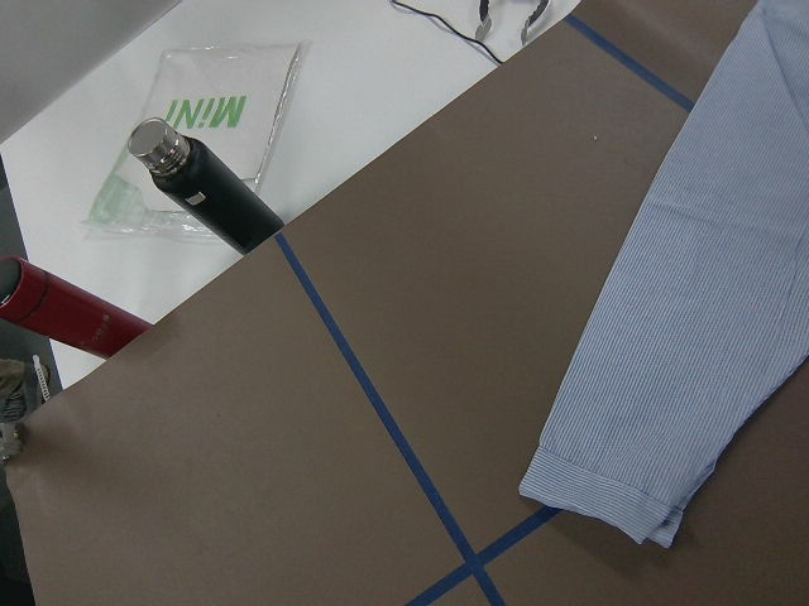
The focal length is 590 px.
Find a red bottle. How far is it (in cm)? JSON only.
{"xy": [43, 303], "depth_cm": 61.6}
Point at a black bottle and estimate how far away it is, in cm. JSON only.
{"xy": [190, 173], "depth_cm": 61.6}
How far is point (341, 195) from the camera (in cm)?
65.1
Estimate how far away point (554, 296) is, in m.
0.528
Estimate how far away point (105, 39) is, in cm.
103.9
